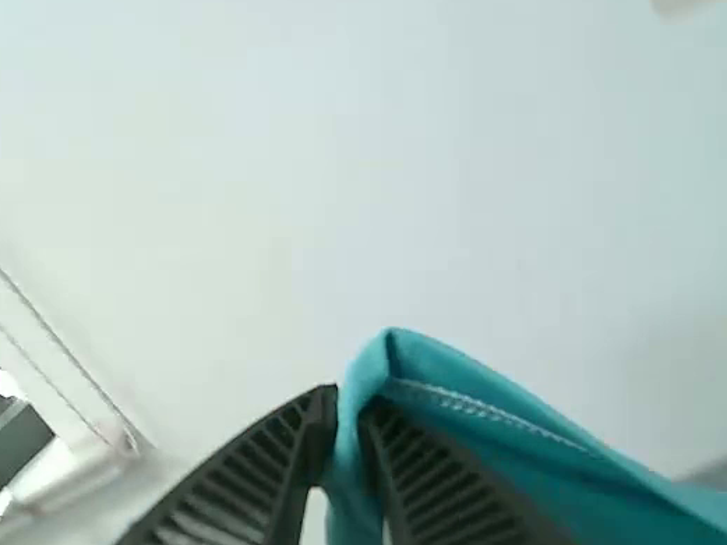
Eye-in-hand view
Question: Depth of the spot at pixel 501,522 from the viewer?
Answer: 0.09 m

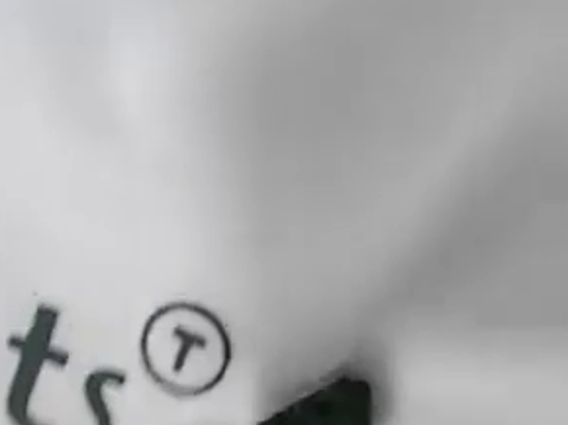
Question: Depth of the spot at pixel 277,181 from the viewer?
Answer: 0.12 m

